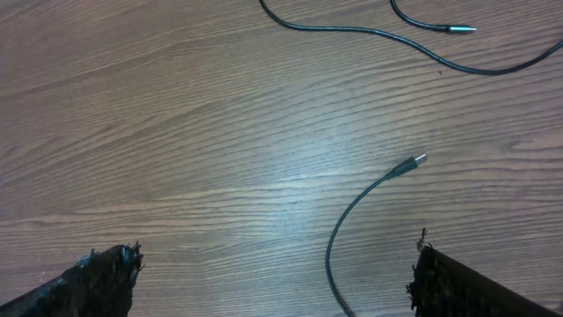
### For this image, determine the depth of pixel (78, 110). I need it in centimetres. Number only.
44.4

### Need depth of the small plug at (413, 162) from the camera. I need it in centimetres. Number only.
32.7

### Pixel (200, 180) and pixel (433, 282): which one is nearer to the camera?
pixel (433, 282)

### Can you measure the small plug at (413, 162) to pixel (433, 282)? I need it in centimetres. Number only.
26.6

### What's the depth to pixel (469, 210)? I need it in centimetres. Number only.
31.5

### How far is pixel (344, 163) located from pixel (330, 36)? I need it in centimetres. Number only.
16.6

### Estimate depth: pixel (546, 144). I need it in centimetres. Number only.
30.6

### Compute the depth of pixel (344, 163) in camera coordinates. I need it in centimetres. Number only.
35.0

